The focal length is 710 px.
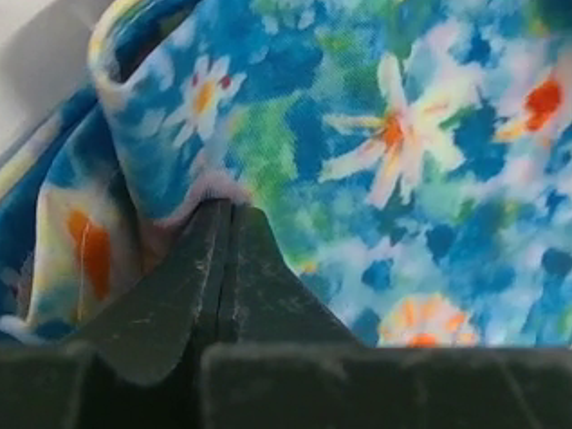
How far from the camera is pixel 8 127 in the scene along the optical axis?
0.112 m

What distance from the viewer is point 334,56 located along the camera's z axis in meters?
0.139

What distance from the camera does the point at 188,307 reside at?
91 millimetres

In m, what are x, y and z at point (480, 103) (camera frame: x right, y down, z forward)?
(0.046, -0.027, 0.168)

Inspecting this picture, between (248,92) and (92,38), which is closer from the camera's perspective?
(92,38)

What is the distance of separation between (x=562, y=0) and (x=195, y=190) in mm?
101

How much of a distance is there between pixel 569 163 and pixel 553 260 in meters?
0.029

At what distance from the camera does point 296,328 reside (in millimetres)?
83

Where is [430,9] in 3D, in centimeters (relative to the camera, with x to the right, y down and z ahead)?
(3.1, -4.4, 14.8)

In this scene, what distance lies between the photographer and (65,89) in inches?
4.53

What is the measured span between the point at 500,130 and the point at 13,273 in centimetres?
11.8

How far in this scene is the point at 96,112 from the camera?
11.7 cm

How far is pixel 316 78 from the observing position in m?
0.139

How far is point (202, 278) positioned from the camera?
10.2cm

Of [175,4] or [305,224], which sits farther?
[305,224]

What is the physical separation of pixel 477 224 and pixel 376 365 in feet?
0.515

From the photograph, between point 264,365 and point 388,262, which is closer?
point 264,365

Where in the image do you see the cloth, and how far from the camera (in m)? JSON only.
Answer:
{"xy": [435, 96], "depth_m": 0.159}
